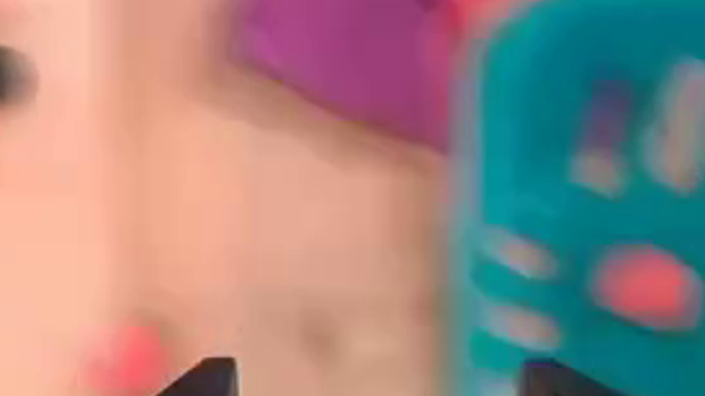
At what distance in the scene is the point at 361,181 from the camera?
33.0 cm

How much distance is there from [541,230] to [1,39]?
25.1 cm

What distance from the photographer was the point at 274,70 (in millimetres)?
348

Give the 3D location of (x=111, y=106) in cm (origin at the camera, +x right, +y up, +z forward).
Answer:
(-10.2, 3.8, 35.7)

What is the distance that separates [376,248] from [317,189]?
1.35 inches

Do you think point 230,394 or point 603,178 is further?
point 603,178

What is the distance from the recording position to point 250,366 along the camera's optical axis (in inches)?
11.92

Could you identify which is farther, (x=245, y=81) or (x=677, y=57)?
(x=245, y=81)

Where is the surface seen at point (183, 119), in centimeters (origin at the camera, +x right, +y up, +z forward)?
(-7.0, 3.2, 35.0)

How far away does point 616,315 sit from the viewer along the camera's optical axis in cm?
29.7

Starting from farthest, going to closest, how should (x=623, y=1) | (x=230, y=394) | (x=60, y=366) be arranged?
(x=60, y=366) → (x=623, y=1) → (x=230, y=394)

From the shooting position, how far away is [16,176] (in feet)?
1.138

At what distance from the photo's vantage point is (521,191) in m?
0.303

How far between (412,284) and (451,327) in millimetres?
22

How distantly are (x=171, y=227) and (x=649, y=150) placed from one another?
0.182 m

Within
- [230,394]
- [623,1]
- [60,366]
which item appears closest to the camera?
[230,394]

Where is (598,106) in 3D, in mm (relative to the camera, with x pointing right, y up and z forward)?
(82, 30, 288)

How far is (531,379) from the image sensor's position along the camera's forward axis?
104 millimetres

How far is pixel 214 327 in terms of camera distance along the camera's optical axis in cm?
31.0

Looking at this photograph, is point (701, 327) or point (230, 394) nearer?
point (230, 394)

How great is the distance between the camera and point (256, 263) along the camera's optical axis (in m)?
0.320

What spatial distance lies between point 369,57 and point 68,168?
0.132 meters

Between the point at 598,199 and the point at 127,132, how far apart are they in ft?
0.623
